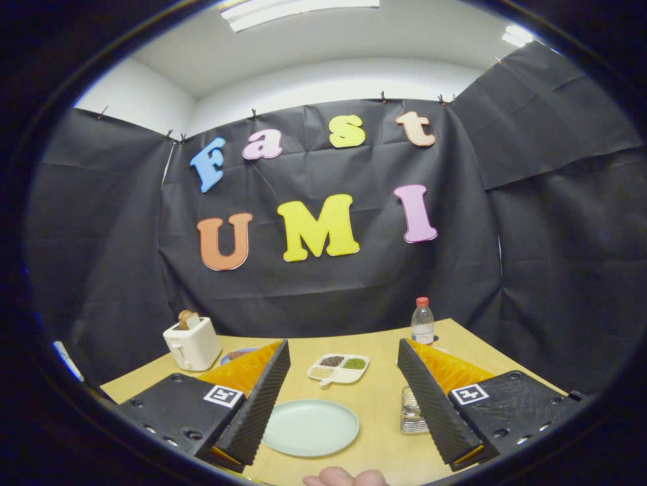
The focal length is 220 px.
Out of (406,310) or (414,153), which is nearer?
(406,310)

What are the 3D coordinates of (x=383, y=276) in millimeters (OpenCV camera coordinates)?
(268, 173, 948)

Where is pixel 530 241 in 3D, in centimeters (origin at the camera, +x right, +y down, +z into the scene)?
(93.5, -1.3, 65.1)

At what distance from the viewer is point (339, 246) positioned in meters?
0.990

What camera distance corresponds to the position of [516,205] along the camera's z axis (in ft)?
2.374

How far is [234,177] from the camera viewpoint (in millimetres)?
1086

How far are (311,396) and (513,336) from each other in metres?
1.025

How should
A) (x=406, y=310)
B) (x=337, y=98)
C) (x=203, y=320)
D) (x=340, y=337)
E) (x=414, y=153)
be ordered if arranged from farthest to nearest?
(x=337, y=98) > (x=414, y=153) > (x=406, y=310) > (x=340, y=337) > (x=203, y=320)

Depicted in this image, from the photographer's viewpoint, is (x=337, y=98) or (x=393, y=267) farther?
(x=337, y=98)

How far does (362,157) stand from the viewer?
1.041 metres

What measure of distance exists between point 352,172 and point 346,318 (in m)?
0.807

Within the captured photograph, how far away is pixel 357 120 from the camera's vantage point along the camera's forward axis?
3.539ft

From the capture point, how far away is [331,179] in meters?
1.035

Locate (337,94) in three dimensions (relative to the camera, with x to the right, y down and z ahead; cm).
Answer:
(5.1, -116.0, 113.4)

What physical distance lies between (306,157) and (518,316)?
144.4 centimetres

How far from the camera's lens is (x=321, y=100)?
1138 millimetres

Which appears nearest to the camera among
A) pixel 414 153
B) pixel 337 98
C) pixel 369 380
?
pixel 369 380

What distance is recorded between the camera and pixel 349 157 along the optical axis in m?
1.043

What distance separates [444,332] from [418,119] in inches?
52.09

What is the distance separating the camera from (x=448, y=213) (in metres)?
0.958

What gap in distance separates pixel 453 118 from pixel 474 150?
12.56 inches

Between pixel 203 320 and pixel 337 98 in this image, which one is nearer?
pixel 203 320

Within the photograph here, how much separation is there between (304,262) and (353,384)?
0.655 metres
